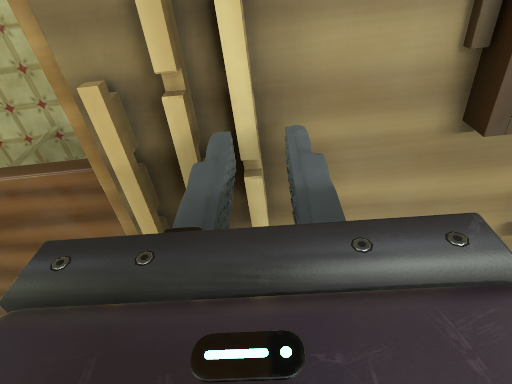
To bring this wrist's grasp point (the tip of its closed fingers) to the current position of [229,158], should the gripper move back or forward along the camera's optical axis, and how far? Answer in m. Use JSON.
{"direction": "back", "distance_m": 0.022}

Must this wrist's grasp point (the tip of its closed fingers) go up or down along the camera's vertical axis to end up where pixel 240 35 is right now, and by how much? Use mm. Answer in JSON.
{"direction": "up", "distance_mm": 53}

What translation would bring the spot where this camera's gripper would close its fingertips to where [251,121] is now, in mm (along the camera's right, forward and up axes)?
(-4, 19, 17)

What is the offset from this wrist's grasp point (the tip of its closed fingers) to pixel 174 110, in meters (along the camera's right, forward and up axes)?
(-0.048, 0.015, 0.022)

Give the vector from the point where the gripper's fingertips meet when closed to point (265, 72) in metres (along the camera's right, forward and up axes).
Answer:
(0.004, 0.022, 0.046)

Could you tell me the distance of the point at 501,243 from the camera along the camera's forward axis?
0.221 feet

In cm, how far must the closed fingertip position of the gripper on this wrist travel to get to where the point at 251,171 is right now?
4.9

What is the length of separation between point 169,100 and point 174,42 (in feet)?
0.097

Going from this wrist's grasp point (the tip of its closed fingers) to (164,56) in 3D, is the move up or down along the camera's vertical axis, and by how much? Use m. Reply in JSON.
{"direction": "up", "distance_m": 0.045}

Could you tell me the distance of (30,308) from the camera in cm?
6.8

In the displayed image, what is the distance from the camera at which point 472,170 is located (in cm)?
22.4

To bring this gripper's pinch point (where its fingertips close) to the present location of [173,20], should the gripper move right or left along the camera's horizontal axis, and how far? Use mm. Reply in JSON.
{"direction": "left", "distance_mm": 45}

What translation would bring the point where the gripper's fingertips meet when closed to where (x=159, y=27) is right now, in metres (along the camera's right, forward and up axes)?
(-0.049, -0.010, 0.056)

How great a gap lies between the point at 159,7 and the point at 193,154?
0.079 meters

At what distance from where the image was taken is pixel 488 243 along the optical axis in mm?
68

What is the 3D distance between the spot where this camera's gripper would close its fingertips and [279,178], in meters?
0.070

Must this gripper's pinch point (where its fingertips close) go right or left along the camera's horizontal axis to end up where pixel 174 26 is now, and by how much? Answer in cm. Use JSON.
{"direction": "left", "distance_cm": 4.5}

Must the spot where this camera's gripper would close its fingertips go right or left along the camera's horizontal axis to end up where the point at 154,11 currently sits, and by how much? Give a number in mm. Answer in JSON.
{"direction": "left", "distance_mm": 50}

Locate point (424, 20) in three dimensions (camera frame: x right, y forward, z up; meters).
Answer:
(0.090, 0.168, 0.092)
